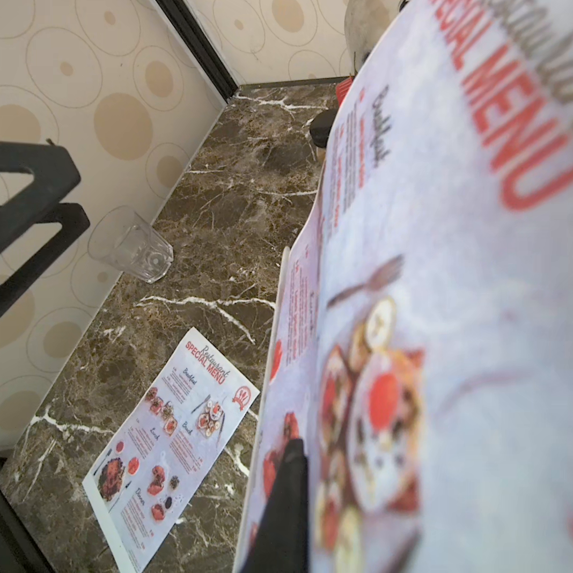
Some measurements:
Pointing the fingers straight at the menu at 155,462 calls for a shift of 175 mm to the left and 293 mm down.
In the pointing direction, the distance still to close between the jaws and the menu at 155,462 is 199 mm.
